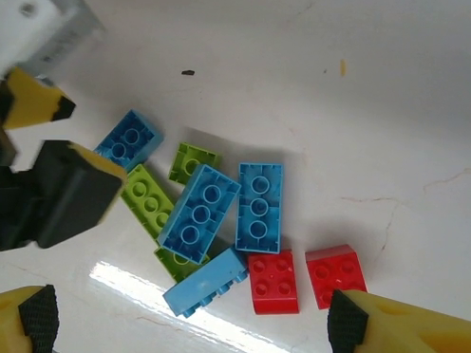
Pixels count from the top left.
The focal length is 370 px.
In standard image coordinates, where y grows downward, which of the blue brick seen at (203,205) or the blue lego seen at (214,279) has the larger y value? the blue lego
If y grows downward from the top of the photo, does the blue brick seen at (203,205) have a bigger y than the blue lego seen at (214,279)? no
